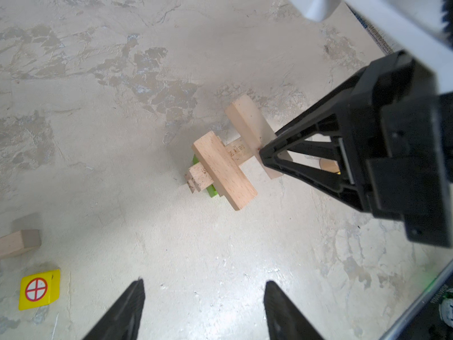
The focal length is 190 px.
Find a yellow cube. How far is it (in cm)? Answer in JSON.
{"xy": [40, 286], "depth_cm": 20.4}
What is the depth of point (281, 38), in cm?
39.8
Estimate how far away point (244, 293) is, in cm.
25.3
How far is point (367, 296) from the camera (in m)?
0.279
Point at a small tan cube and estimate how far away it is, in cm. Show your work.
Location: (21, 241)
Opposite edges: (11, 233), (17, 254)
Size in pixels = sqrt((17 - 11)^2 + (254 - 233)^2) = 22 px
Actual size: about 2.2 cm
Distance from the camera = focal length * actual size / size in pixels = 190 * 2.2 / 22 = 19.0 cm
